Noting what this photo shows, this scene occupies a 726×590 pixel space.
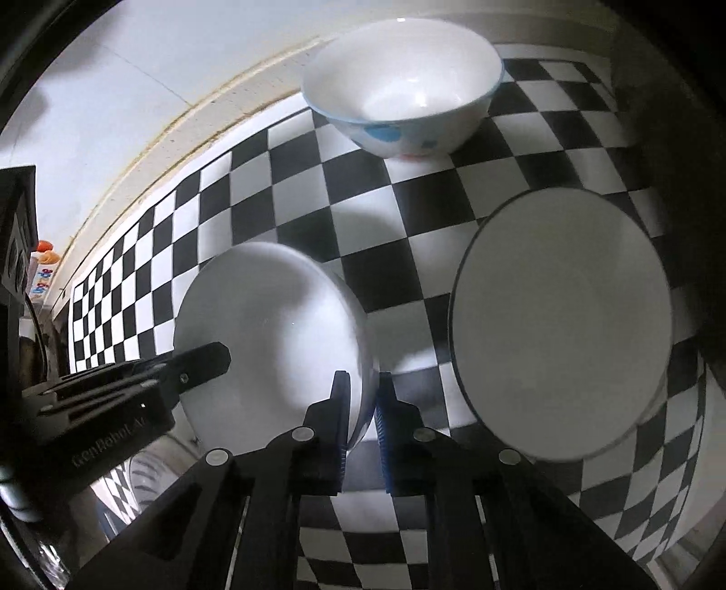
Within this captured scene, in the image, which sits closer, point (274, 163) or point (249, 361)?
point (249, 361)

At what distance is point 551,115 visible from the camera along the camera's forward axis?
13.2 centimetres

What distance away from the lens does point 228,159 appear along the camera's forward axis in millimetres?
210

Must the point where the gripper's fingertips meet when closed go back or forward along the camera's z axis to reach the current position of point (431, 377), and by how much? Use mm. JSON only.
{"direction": "forward", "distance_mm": 23}

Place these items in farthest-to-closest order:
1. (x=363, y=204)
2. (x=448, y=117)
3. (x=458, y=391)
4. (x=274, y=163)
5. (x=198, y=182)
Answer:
(x=198, y=182)
(x=274, y=163)
(x=363, y=204)
(x=458, y=391)
(x=448, y=117)

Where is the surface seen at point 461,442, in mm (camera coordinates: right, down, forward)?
(57, 79, 144)

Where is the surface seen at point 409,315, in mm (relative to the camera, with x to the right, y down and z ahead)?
(26, 5, 157)

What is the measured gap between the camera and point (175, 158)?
9.15 inches

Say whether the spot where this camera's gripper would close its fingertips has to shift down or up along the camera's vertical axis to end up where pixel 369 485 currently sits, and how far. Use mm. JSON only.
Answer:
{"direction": "down", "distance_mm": 80}

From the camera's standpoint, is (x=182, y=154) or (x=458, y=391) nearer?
(x=458, y=391)

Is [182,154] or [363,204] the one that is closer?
[363,204]

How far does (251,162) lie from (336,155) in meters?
0.081

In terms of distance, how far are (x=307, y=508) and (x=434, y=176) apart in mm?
249

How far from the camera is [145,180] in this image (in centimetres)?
24.3

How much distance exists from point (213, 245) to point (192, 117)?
145 millimetres

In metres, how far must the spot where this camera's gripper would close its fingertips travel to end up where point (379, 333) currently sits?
0.040

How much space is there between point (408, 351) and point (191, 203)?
238 mm

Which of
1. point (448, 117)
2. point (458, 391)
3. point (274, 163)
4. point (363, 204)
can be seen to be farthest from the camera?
point (274, 163)

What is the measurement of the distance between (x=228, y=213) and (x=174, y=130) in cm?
13.5

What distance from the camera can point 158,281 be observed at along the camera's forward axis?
22.9 cm

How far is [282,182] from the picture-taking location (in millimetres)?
189

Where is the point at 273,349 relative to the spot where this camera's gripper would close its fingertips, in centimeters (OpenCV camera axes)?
(-5.1, -1.3, 1.9)

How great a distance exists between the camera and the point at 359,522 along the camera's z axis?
0.156 m

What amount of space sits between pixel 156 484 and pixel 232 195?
27.1 cm

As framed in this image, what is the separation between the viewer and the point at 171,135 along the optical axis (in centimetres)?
20.0

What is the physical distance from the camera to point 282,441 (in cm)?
7.2

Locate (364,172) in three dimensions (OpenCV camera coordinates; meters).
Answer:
(0.001, -0.089, 0.170)
